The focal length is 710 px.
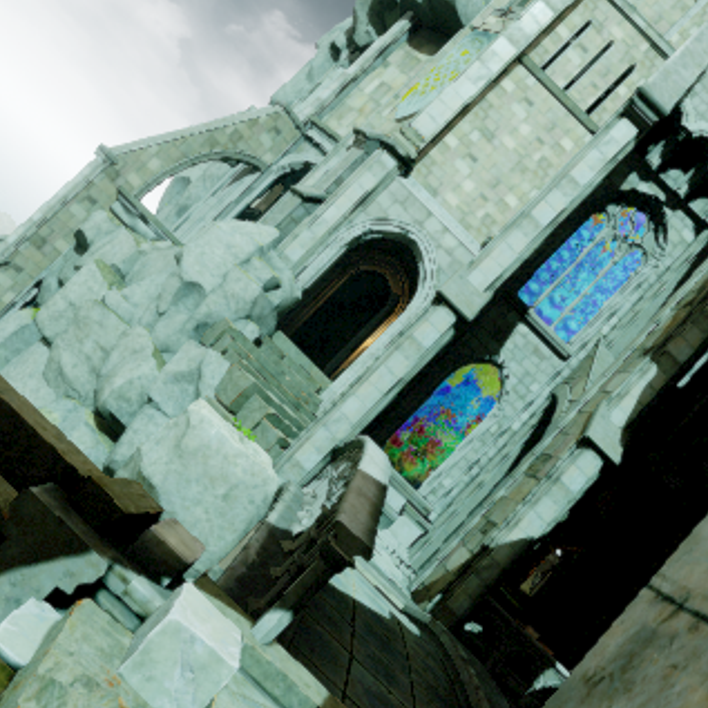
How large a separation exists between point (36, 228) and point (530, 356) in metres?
16.5

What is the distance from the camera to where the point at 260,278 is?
19407 millimetres

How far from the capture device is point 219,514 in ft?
45.0

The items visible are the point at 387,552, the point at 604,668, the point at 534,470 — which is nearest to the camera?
the point at 604,668

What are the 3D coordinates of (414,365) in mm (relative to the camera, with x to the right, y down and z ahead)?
(1286, 221, 14498)

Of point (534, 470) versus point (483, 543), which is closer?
point (483, 543)

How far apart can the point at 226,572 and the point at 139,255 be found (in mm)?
17560

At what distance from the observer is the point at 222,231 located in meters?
19.6

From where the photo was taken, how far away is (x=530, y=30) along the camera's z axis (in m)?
20.9

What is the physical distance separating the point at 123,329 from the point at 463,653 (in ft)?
43.6

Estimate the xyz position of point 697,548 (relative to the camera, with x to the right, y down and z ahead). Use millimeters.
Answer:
(736, 413, 1462)

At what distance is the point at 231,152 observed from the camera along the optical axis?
26681 mm

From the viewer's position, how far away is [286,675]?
501 centimetres

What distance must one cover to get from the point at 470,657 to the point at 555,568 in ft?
111

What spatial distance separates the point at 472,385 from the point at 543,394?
8359 millimetres

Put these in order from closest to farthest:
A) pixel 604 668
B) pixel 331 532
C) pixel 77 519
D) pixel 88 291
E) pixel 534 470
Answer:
pixel 604 668 → pixel 77 519 → pixel 331 532 → pixel 534 470 → pixel 88 291

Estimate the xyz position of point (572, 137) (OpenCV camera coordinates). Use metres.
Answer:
(6.73, -6.60, 21.24)

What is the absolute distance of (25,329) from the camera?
22549mm

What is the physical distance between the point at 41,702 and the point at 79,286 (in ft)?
62.7

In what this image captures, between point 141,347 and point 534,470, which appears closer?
point 534,470

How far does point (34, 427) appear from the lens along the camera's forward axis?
17.1 feet

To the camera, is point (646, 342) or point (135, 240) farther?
point (135, 240)

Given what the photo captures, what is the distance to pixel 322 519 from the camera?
732 centimetres
